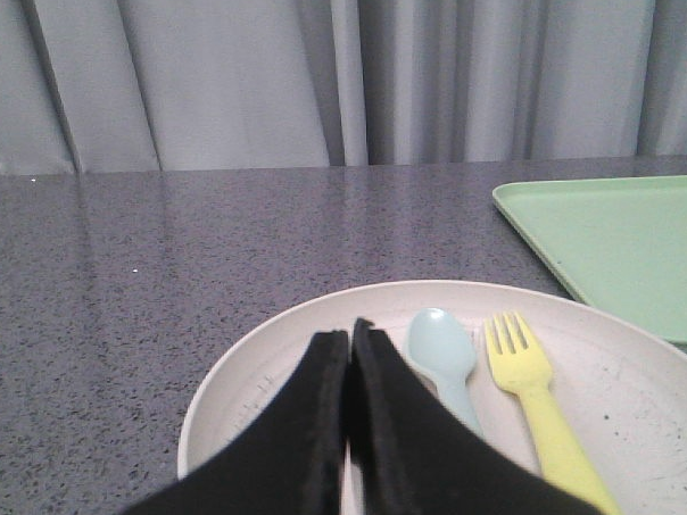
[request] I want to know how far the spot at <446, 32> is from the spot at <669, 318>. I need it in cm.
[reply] 41.9
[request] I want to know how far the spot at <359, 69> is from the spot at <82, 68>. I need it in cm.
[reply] 29.3
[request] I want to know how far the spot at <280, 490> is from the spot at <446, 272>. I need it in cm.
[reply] 31.7
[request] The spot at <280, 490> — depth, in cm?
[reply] 6.3
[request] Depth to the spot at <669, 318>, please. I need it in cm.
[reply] 30.6
